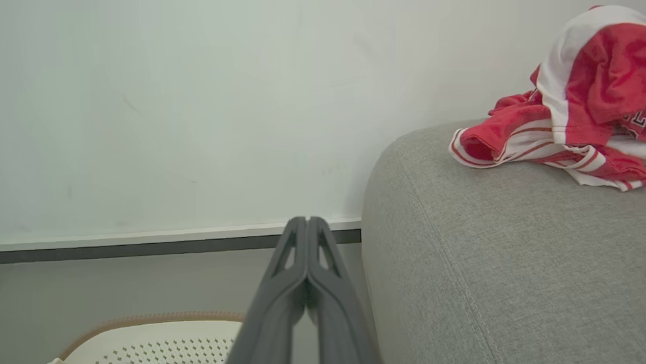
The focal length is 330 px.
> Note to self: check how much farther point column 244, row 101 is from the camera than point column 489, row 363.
391 mm
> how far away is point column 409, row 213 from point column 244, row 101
384 mm
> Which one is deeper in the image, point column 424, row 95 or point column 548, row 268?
point column 424, row 95
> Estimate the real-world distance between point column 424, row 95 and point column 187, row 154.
470 mm
